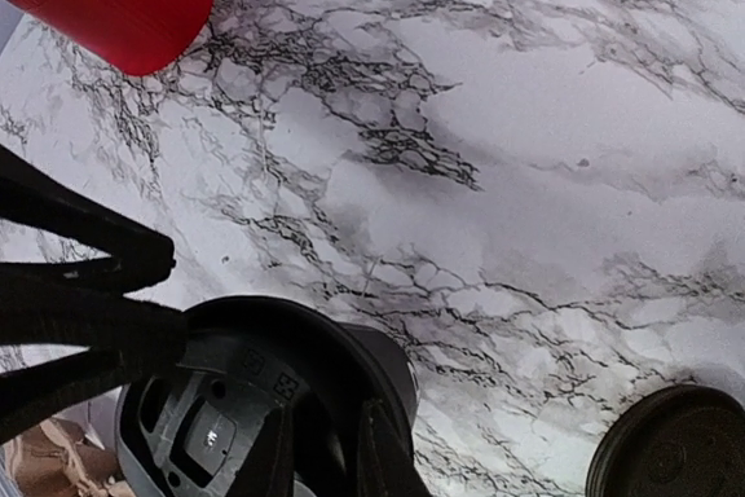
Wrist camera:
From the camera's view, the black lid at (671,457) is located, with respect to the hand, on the right.
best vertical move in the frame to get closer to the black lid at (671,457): down
